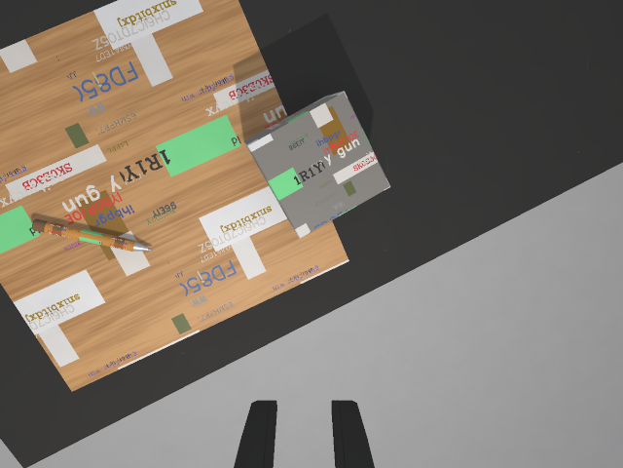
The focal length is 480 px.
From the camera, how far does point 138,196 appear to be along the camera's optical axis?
473mm

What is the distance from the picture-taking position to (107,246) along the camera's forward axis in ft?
1.54

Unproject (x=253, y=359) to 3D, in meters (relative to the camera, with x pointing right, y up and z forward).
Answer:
(-0.158, -0.341, 1.315)

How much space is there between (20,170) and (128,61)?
0.468 ft

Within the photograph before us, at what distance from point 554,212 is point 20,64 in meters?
1.34

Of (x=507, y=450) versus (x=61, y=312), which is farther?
(x=507, y=450)

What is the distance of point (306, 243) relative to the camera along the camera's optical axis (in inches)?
20.14

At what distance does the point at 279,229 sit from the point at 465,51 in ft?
0.87

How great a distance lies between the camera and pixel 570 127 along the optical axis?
1.753ft

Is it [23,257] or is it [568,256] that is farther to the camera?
[568,256]

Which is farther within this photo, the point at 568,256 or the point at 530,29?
the point at 568,256

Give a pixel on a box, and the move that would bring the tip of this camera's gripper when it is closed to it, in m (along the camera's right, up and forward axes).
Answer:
(318,163), offset (0.008, 0.112, 0.261)

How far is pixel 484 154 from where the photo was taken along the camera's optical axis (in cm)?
52.4

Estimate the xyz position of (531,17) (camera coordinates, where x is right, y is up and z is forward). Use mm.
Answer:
(227, 224, 500)

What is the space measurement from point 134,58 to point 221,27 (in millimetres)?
85

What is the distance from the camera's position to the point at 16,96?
43.6cm

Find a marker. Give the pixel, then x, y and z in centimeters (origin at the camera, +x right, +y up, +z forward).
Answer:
[88,236], at (-21.4, -0.2, 46.2)

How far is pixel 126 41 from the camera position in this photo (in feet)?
1.45

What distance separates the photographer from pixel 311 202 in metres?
0.41
